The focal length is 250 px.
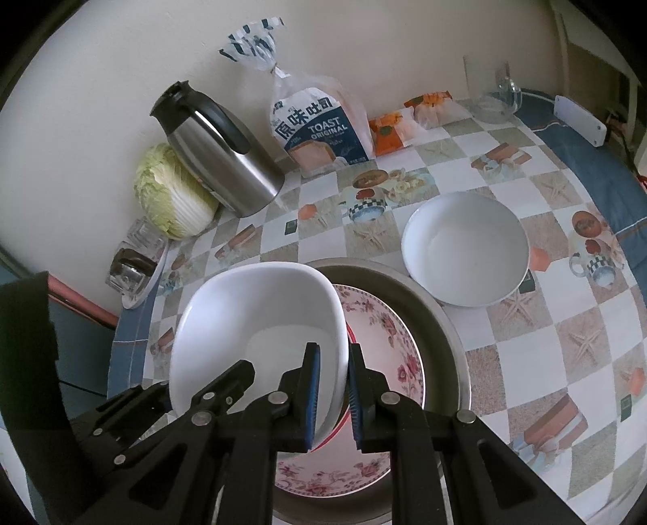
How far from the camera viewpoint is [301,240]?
33.7cm

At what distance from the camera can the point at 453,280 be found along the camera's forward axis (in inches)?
7.85

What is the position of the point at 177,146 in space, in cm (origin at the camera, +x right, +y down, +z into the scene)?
(-24.2, -22.3, 29.9)

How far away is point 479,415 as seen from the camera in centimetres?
16.1

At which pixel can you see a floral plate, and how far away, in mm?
[387, 347], 189 mm

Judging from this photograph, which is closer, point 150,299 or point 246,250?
point 246,250

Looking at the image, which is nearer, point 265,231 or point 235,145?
point 235,145

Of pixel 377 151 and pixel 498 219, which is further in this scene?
pixel 377 151

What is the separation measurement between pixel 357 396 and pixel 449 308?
17.2 centimetres

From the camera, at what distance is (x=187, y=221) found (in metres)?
0.421

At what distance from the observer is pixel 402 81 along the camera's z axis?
336 millimetres

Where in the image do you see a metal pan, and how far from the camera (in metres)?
(440, 323), 0.157 metres

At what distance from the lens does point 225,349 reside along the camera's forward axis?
0.546 feet

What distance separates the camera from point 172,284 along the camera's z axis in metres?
0.454

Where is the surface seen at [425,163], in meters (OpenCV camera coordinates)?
(0.138, -0.172, 0.303)

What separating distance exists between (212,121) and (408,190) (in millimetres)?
275

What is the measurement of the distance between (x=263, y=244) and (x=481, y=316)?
12.24 inches

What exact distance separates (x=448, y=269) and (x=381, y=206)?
13.7 cm

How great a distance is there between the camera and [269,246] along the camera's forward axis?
1.184 feet
